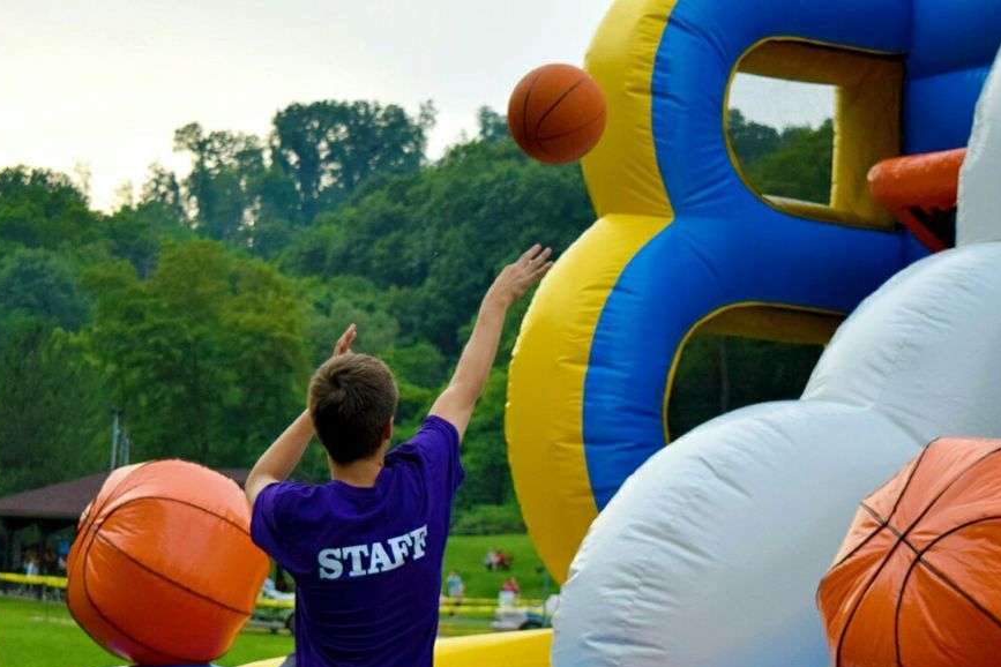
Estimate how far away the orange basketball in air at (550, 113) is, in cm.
484.0
